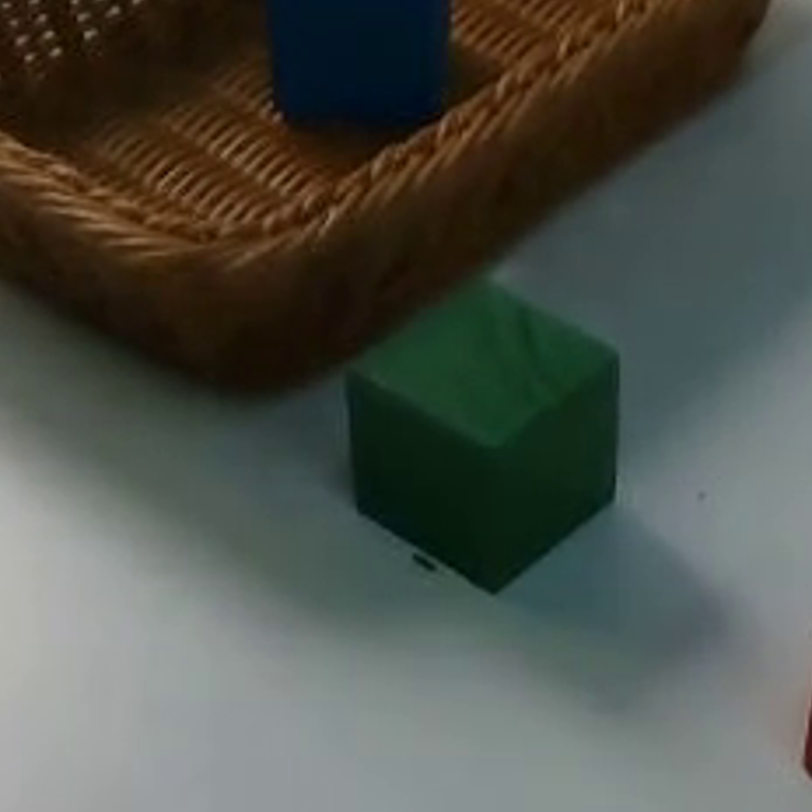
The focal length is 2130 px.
(1) From this photo, how wide is the green cube at (488, 418)? Round it.
Solution: approx. 7 centimeters
(2) What depth does the camera see the green cube at (488, 418) at? Round it.
Solution: approx. 52 centimeters
(3) Tell me how far into the scene the basket at (50, 50) sits, measured from the camera. Round it.
Solution: approx. 68 centimeters
